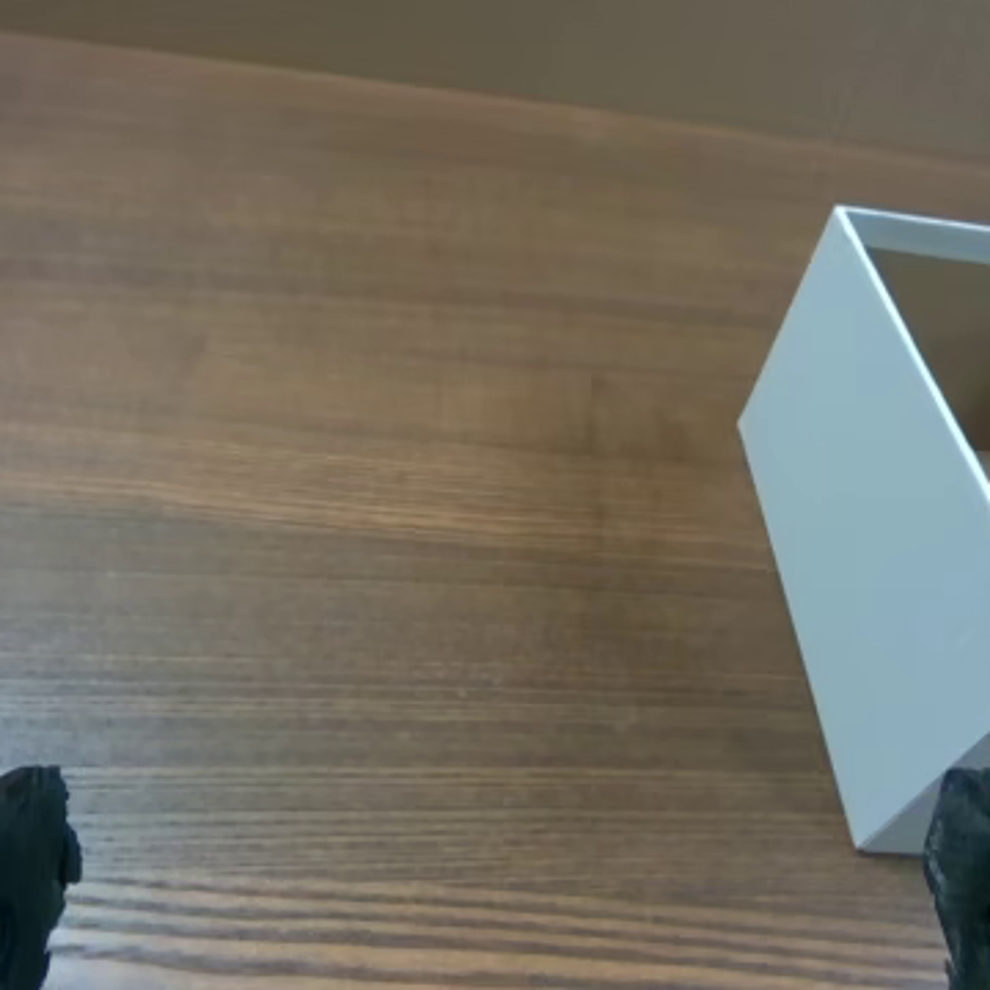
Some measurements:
Q: What's the approach-axis offset to the box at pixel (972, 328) from the fingertips?
A. 14 cm
B. 26 cm
A: B
Q: Give the horizontal offset in the image from the fingertips to the box.
A. 18 cm to the left
B. 18 cm to the right
A: B
